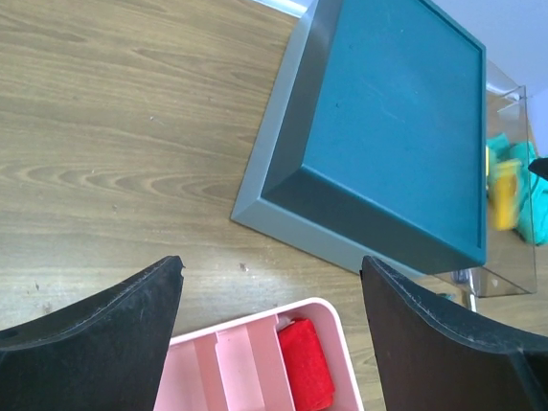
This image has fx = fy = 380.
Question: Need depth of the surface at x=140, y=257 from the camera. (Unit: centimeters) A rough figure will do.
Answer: 38 cm

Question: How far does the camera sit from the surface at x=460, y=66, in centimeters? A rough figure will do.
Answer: 47 cm

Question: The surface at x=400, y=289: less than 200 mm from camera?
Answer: yes

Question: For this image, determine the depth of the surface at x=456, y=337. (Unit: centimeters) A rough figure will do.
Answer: 7 cm

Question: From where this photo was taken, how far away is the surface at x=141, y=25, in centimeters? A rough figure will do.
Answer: 46 cm

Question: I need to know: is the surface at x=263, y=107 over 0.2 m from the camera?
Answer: yes

